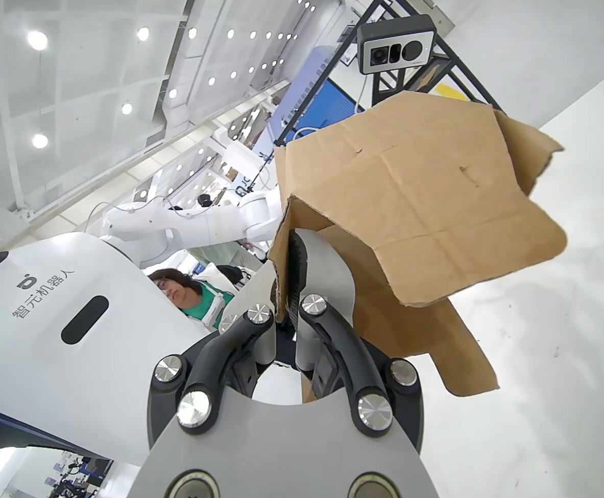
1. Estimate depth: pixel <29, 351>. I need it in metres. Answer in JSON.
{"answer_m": 0.24}
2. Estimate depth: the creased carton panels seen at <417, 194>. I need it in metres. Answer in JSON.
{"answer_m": 0.10}
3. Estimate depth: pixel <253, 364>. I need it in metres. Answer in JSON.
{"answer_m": 0.08}
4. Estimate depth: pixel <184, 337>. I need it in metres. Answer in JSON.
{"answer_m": 0.39}
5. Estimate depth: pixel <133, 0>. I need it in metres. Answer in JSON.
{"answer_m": 2.79}
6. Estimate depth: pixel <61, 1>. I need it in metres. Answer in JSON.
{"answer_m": 2.14}
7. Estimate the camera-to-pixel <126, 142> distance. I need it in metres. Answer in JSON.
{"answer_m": 4.36}
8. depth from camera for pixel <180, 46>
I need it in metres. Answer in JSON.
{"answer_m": 3.92}
